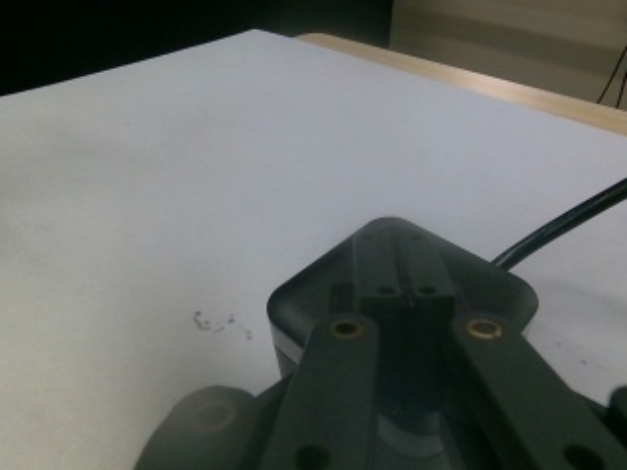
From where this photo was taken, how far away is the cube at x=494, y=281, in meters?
0.097 m
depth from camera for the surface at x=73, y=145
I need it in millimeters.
330 mm
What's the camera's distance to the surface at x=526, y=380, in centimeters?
5.7 cm
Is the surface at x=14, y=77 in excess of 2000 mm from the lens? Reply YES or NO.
NO
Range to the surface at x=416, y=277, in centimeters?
8.7 cm
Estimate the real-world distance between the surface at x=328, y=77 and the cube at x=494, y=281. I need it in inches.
14.1 in
